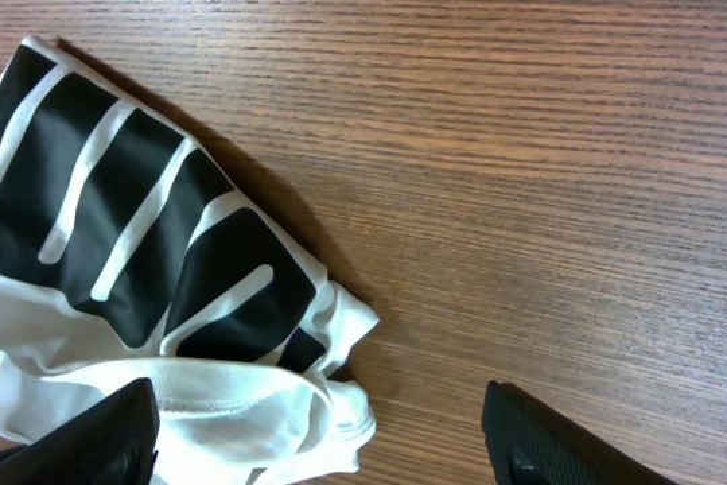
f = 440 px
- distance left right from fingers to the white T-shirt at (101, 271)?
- 91 millimeters left.
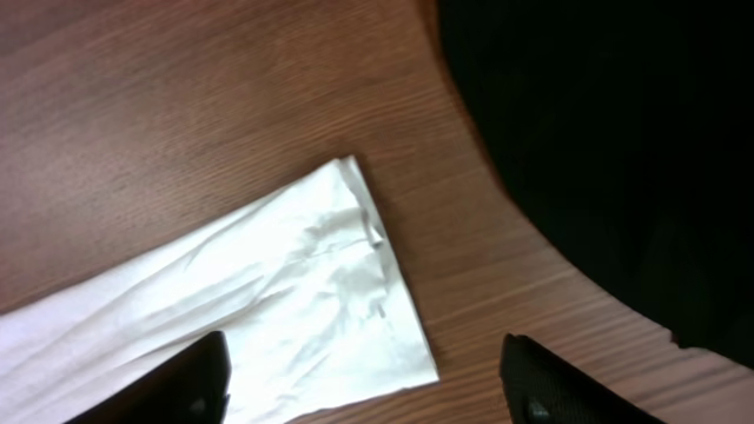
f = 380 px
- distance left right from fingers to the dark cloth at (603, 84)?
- 141 millimeters right.
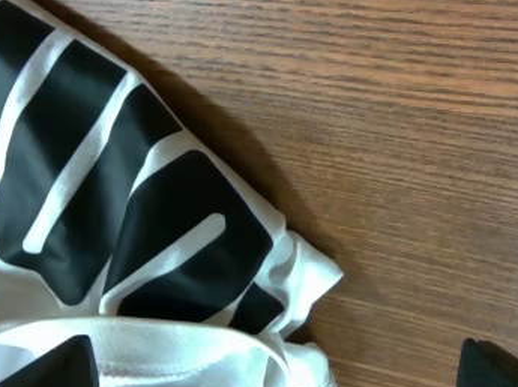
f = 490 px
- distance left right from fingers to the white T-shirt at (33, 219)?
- 91 millimeters left.
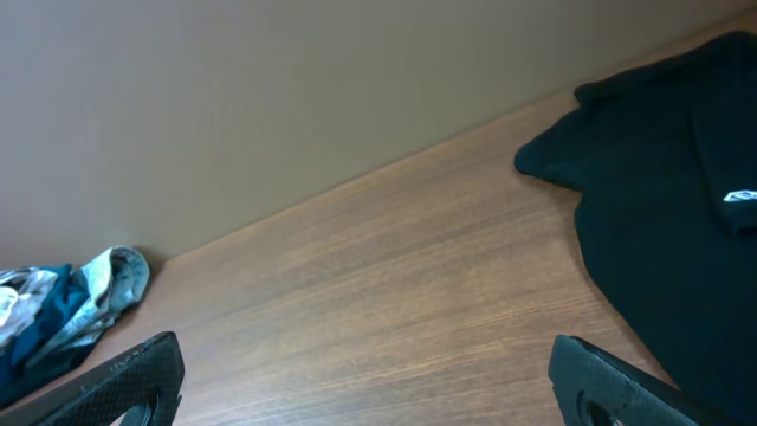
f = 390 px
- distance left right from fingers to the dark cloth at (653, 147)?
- 259 millimeters right.
